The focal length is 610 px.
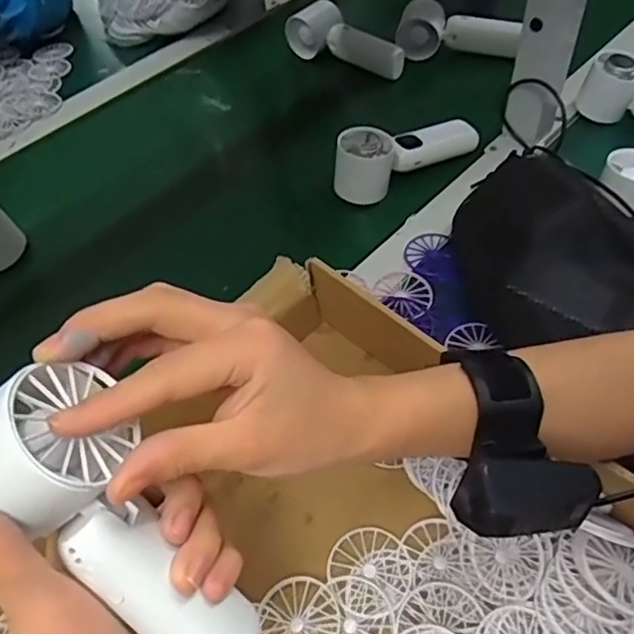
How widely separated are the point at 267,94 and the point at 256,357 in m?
0.74

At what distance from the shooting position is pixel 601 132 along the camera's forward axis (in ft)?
2.07

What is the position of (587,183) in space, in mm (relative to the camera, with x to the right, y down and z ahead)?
(213, -106, 470)

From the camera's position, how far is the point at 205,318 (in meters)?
0.25

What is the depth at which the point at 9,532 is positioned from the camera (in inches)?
8.38

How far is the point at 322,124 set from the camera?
0.90 metres

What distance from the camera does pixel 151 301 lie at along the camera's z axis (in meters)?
0.24

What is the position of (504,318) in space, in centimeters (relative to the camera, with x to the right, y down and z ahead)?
(14.1, 0.1, 45.5)

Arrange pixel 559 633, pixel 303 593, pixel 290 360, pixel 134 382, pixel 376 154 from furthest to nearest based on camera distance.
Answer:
pixel 376 154 > pixel 303 593 > pixel 559 633 > pixel 290 360 > pixel 134 382

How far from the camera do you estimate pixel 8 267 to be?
57.5cm

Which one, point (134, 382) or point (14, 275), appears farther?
point (14, 275)

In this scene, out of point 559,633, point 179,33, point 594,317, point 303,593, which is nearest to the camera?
point 559,633

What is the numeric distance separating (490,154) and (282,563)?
1.429 ft

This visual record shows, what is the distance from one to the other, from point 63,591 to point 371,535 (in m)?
0.21

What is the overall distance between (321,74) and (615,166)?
46.5cm

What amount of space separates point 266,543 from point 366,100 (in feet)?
2.14

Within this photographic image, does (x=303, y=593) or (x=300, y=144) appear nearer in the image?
(x=303, y=593)

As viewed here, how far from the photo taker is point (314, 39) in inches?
29.14

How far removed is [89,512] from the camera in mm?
242

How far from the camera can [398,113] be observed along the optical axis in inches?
33.26

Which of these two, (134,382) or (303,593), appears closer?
(134,382)

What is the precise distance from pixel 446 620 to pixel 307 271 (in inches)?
9.52

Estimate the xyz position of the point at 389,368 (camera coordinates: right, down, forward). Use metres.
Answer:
(0.056, 0.039, 0.472)
